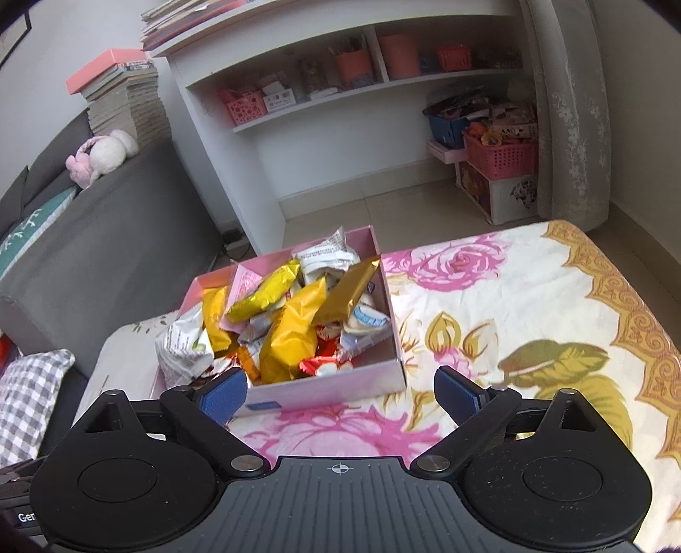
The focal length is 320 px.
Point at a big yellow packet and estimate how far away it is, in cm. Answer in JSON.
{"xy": [292, 337], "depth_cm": 27.0}
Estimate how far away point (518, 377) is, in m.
0.230
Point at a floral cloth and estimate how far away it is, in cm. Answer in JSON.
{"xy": [528, 309], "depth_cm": 27.2}
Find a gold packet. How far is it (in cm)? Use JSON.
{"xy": [348, 290], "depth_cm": 28.3}
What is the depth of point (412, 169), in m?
1.129
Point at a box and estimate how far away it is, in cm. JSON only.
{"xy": [377, 373], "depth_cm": 23.2}
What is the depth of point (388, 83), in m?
0.756
